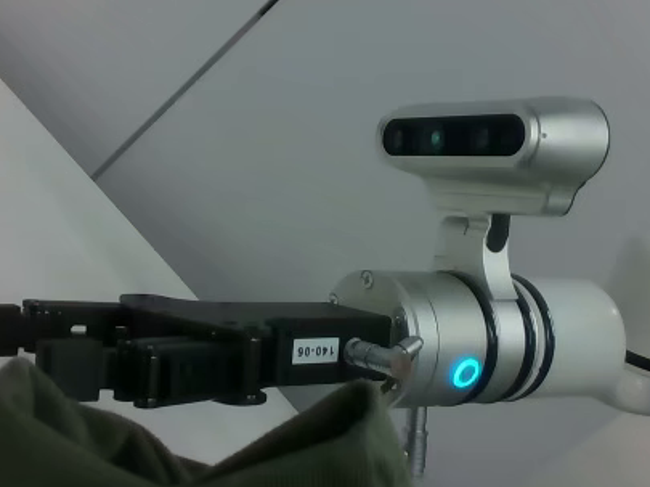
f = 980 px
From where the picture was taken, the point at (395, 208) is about 73.0 cm away.
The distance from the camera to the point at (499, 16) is 68.0 cm.
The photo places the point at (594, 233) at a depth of 71.4 cm.
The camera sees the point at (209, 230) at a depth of 75.5 cm.
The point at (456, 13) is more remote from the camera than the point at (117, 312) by 32.1 cm.
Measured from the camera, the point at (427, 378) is 38.0 cm away.
